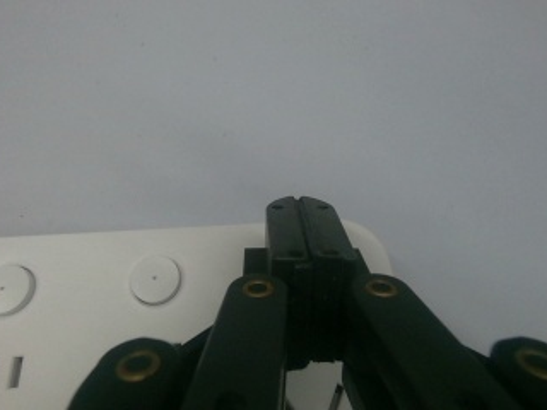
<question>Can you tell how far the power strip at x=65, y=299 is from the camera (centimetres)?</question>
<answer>10.3</answer>
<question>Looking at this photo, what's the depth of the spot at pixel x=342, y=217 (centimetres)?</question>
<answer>16.0</answer>
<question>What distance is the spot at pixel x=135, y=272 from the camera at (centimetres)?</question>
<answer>10.8</answer>
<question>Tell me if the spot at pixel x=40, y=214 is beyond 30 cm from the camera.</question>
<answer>no</answer>
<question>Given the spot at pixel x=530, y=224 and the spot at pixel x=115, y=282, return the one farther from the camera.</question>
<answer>spot at pixel x=530, y=224</answer>
